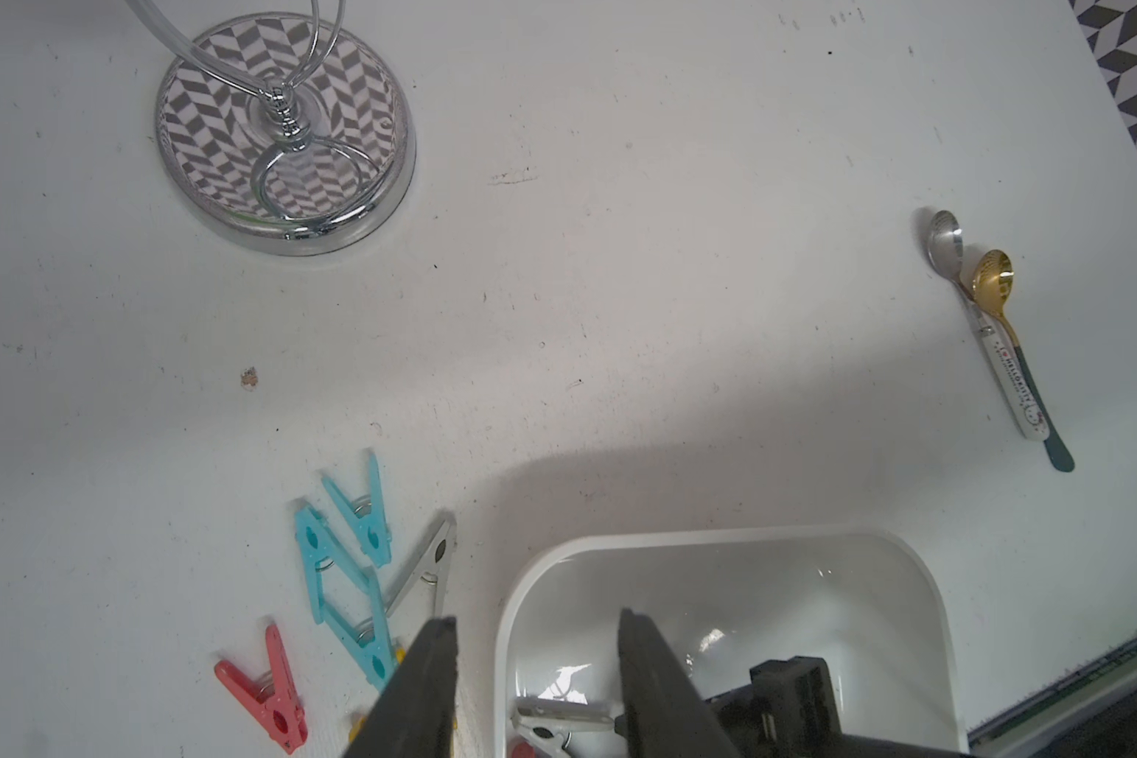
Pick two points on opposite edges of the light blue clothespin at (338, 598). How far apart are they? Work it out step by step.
Actual size ≈ 3.7 cm
Edges: (310, 605), (380, 590)
Size in pixels = √((380 - 310)² + (605 - 590)²) = 72 px
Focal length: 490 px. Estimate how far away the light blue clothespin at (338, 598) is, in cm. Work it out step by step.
Distance from the camera = focal length · actual size / size in pixels = 490 · 3.7 / 72 = 25.2 cm
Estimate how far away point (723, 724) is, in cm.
20.2
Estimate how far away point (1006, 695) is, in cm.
33.7
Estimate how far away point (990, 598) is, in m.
0.35
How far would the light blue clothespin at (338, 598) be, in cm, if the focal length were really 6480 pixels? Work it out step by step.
Distance from the camera = focal length · actual size / size in pixels = 6480 · 3.7 / 72 = 333.0 cm
